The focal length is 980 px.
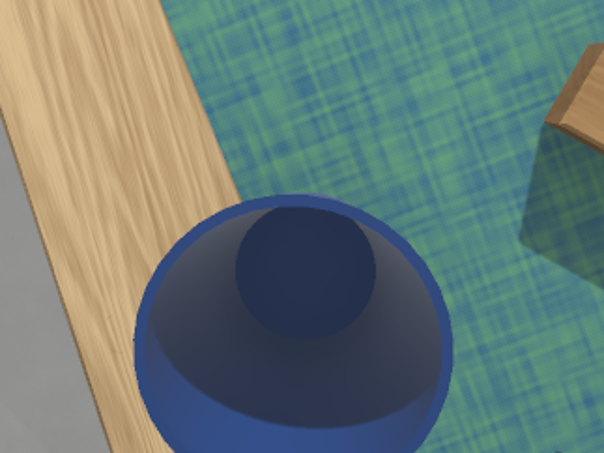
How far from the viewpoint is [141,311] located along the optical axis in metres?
0.250

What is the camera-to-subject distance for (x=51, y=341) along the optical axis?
111.5cm

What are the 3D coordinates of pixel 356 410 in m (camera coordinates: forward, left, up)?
(0.293, -0.016, -0.055)

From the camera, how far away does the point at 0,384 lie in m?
1.125

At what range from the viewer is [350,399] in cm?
30.2

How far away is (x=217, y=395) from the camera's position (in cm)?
29.2

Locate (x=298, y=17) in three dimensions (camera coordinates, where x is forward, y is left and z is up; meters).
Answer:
(0.349, 0.001, 0.074)

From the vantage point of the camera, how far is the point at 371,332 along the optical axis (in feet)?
1.103

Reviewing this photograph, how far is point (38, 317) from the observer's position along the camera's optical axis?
3.646 ft

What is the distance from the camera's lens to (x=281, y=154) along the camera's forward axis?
14.02 inches
